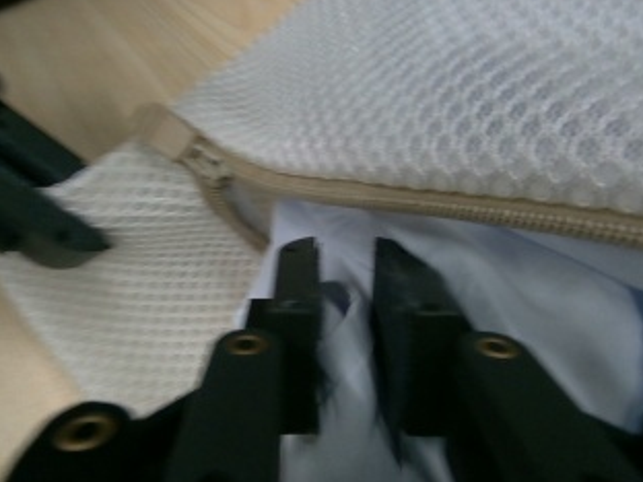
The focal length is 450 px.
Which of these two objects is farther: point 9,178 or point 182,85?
point 182,85

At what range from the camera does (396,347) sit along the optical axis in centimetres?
7.4

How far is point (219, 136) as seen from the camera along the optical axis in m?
0.11

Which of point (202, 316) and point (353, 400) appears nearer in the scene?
point (353, 400)

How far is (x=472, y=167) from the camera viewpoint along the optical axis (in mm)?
86

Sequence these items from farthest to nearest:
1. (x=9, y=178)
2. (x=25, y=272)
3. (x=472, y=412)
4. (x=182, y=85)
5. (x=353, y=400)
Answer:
1. (x=182, y=85)
2. (x=25, y=272)
3. (x=9, y=178)
4. (x=353, y=400)
5. (x=472, y=412)

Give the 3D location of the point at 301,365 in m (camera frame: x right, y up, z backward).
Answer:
(-0.003, -0.020, -0.071)

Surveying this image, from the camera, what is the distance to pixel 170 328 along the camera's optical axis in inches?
5.24

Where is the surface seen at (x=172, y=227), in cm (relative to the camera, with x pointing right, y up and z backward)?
(-4.2, 0.4, -12.5)

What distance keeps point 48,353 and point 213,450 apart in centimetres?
12.2

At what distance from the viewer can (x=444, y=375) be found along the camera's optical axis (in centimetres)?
7.1

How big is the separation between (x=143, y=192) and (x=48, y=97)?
0.384ft

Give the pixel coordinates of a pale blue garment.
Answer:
(524,303)

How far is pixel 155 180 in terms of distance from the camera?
114mm

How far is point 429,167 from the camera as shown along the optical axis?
9.1cm

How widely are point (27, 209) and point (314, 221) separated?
67mm

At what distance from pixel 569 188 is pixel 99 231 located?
104 mm

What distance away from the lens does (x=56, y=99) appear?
18.9 centimetres
